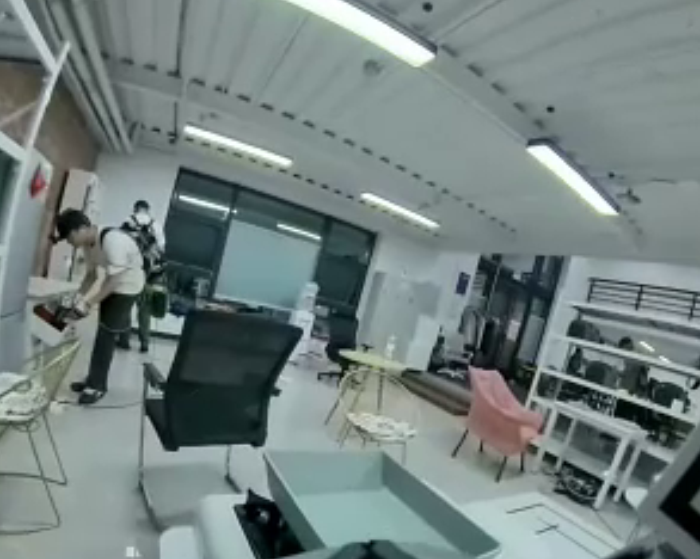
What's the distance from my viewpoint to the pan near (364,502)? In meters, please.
0.346 meters

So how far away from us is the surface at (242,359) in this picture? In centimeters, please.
138.0 centimeters

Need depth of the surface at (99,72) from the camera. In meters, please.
2.626 meters

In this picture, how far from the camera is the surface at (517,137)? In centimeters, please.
261.1 centimeters

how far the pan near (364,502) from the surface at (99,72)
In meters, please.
3.713 meters

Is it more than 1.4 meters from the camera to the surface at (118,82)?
yes

